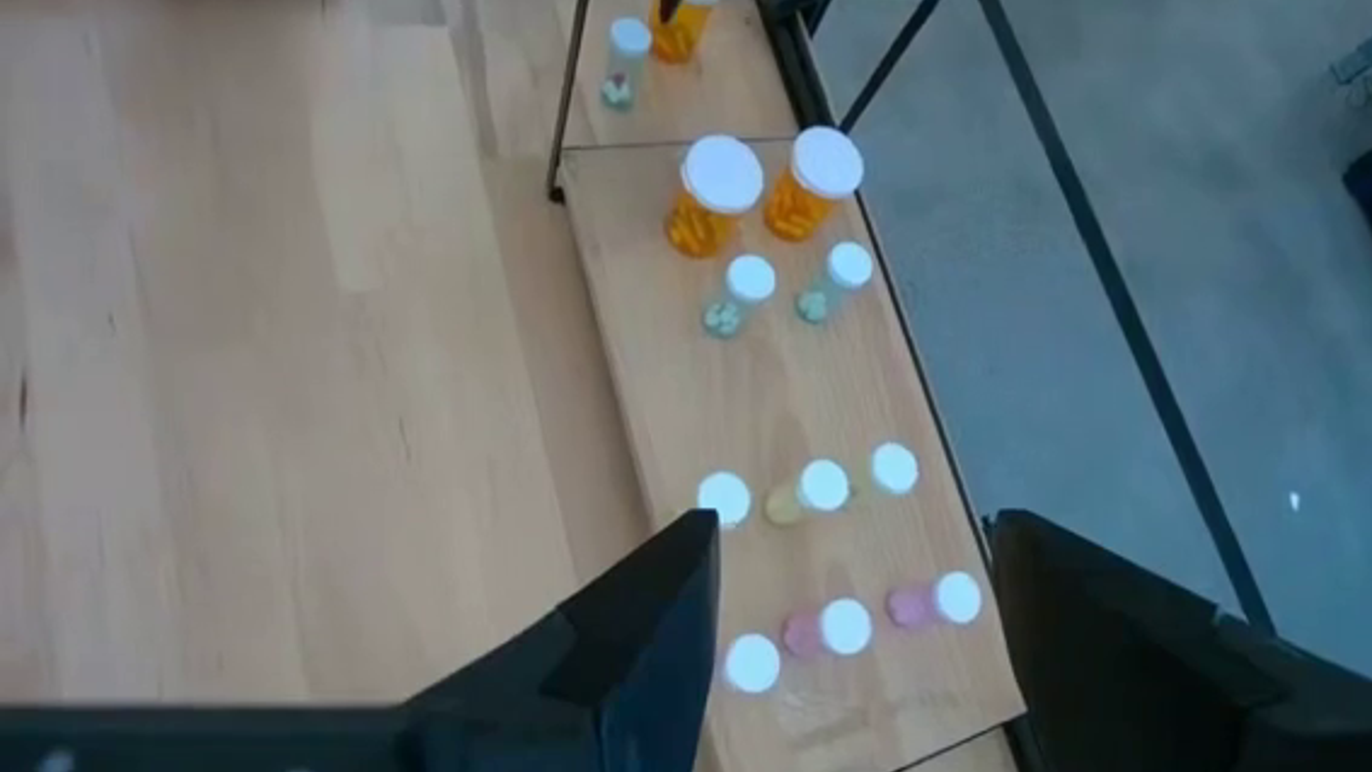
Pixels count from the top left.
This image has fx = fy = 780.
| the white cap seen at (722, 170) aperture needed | 4.7 cm |
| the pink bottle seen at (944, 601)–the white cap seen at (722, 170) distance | 26.1 cm |
